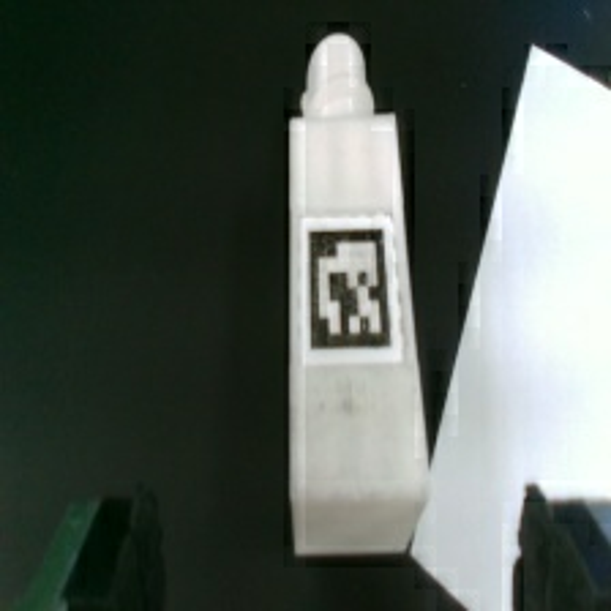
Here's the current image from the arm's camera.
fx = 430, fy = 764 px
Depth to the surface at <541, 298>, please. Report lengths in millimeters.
Approximately 142 millimeters
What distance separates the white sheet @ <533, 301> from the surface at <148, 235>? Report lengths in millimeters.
Approximately 130 millimeters
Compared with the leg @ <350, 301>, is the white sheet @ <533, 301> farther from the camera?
Yes
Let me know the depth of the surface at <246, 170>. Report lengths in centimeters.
Approximately 15.9 centimeters
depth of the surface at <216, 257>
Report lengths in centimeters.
Approximately 14.7 centimeters
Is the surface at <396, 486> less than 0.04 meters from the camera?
No
